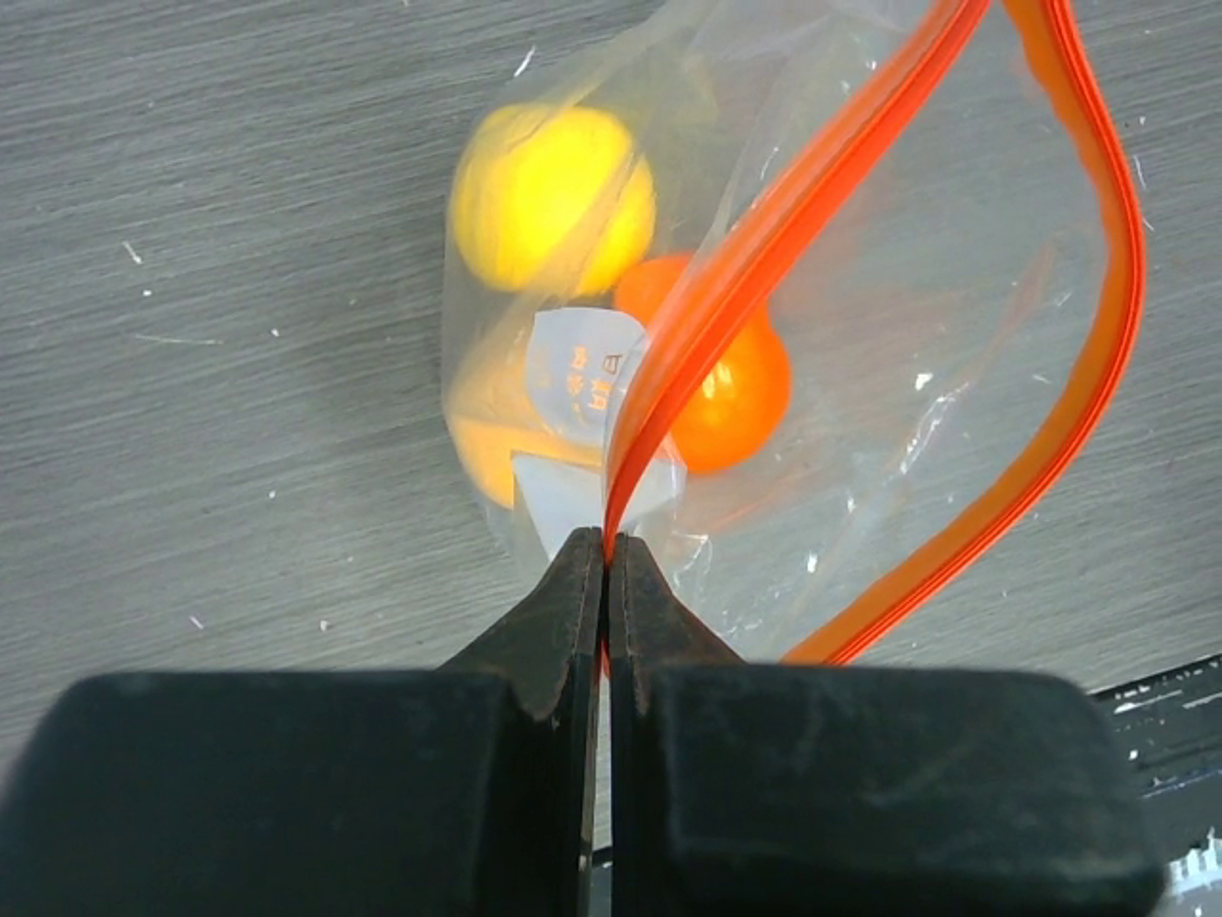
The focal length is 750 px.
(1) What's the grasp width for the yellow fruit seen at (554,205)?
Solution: Probably around 78 millimeters.
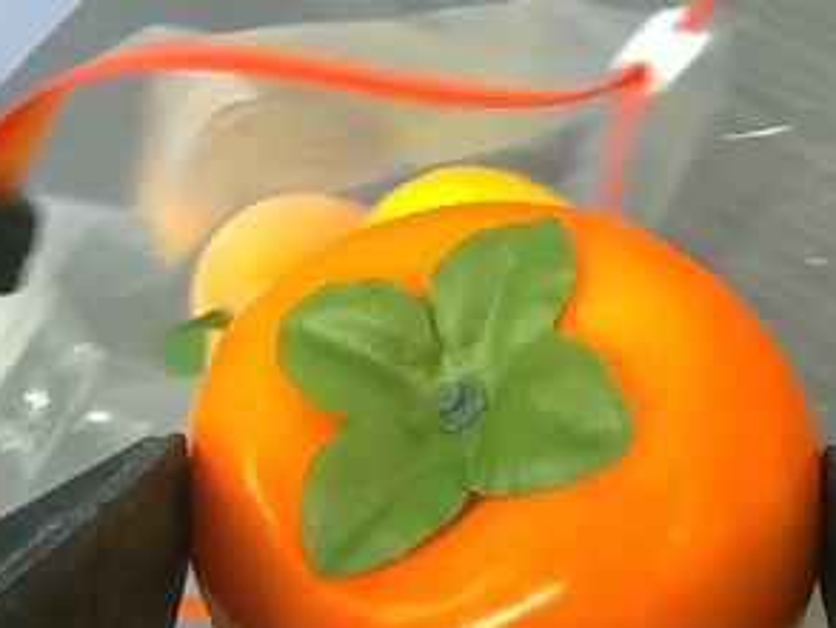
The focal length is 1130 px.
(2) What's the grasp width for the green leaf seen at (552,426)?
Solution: Probably around 17 millimeters.
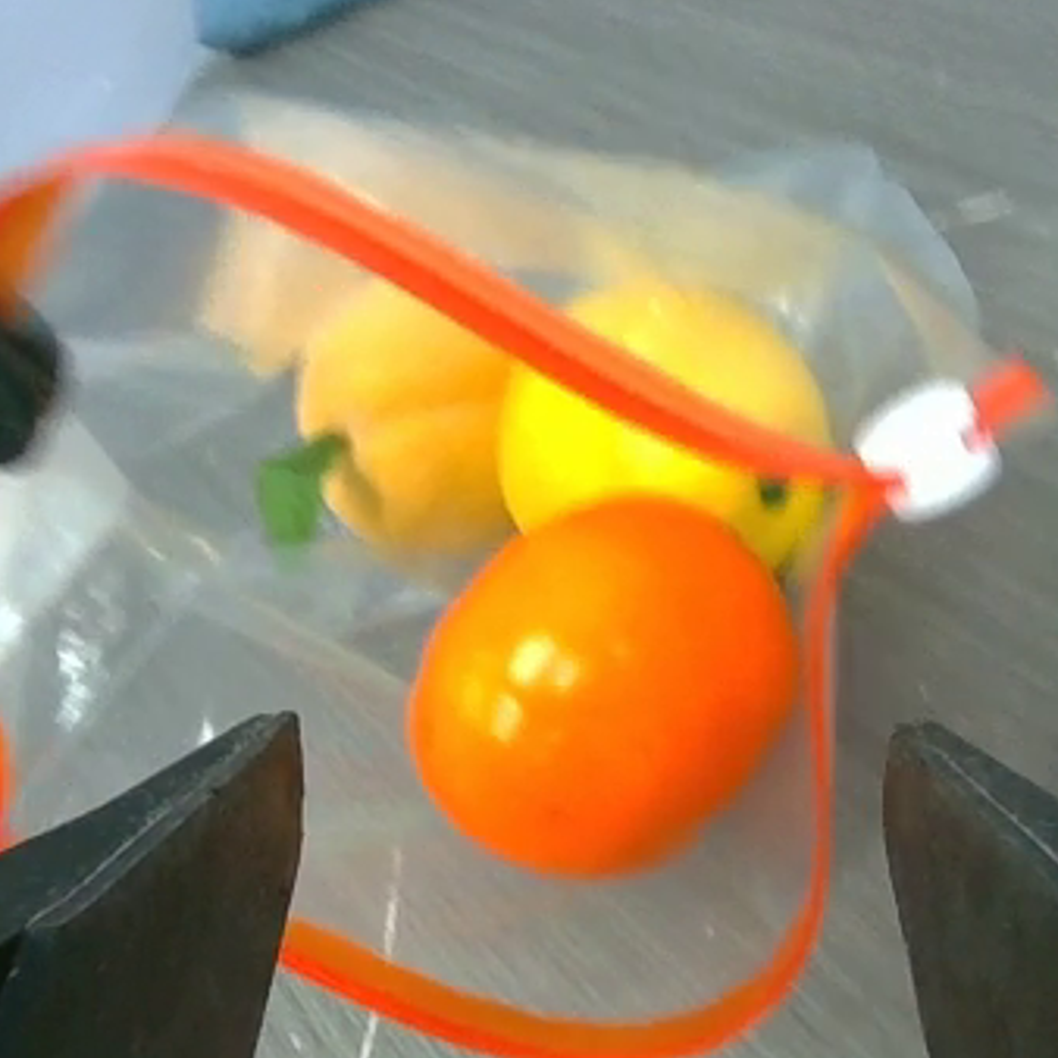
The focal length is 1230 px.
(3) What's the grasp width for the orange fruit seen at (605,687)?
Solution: Probably around 75 millimeters.
